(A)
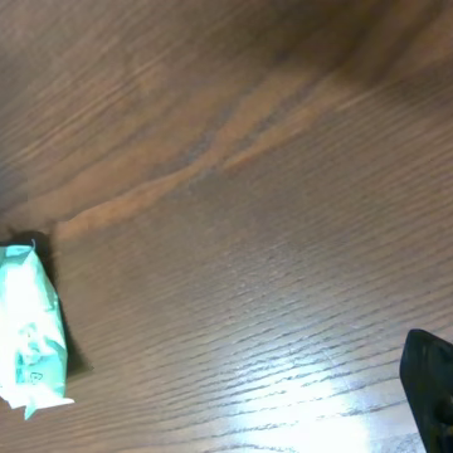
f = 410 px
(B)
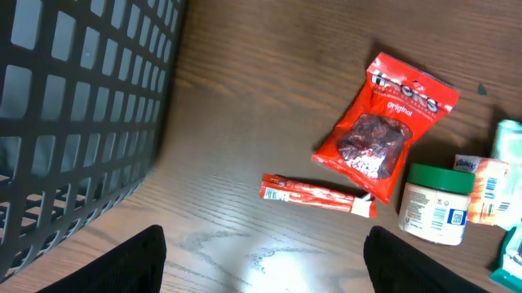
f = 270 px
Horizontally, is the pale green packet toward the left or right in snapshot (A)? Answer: left
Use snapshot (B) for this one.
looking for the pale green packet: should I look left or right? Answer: right
